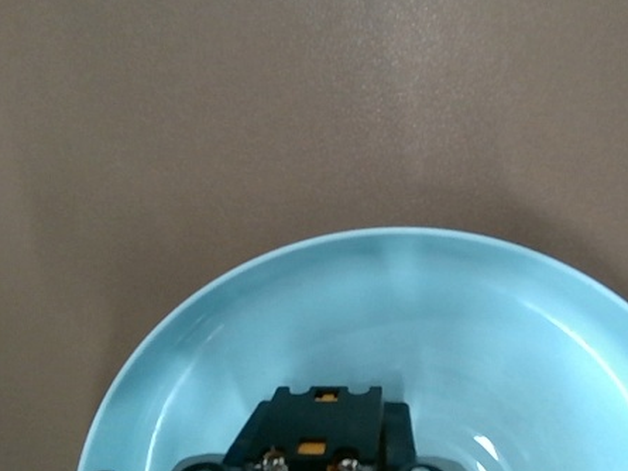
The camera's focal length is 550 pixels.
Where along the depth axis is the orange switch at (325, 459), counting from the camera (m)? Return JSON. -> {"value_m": 0.115}
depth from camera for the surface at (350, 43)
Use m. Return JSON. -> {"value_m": 0.153}
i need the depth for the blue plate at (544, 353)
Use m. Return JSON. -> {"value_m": 0.147}
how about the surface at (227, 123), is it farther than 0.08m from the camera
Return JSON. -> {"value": true}
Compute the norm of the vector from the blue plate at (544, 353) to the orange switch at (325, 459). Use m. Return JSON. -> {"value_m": 0.071}
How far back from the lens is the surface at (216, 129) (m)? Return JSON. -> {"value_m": 0.161}
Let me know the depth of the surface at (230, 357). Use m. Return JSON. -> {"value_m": 0.160}
